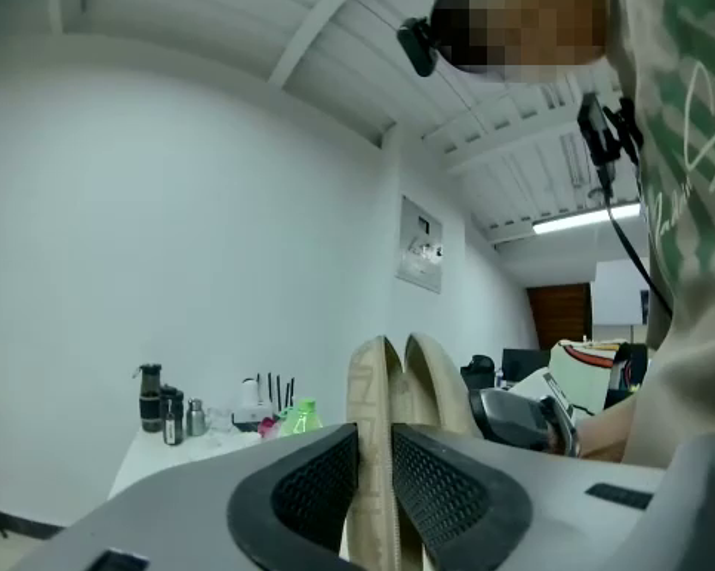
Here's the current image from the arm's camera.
1. whether the point at 354,203 is farther from the viewer than the point at 305,419
Answer yes or no.
Yes.
2. what is distance of the point at 395,166 to the camera
Report lengths in feet. Tell me briefly.
Close to 5 feet.
3. Need to know the nearer one: the point at 227,209 or the point at 440,299. Tell me briefly.
Pretty sure it's the point at 227,209.
4. Distance, the point at 395,166 to the point at 367,250, in feet? Tell me briefly.
About 2 feet apart.
5. Would you say the point at 505,175 sits under 5 feet away from the camera? Answer yes or no.
No.
6. what is distance of the point at 367,250 to the camera
Report lengths in feet. Tell me briefly.
Maybe 5 feet.
